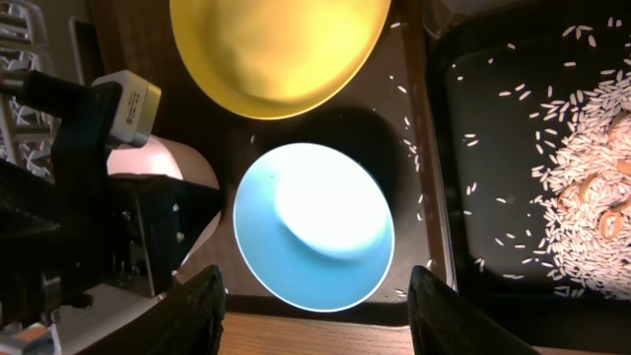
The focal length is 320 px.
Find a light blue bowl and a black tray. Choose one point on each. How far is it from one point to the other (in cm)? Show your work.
Light blue bowl: pixel (322, 279), depth ≈ 24.9 cm
Black tray: pixel (584, 323), depth ≈ 19.4 cm
Gap in the image plane ≈ 15.9 cm
Depth gap = 24.9 - 19.4 = 5.5 cm
Distance = sqrt(gap in the image plane^2 + depth gap^2) = sqrt(15.9^2 + 5.5^2) = 16.8 cm
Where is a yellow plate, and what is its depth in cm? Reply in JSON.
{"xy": [274, 53], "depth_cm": 25.6}
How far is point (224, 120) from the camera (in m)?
0.287
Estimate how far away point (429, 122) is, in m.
0.214
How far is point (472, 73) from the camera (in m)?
0.206
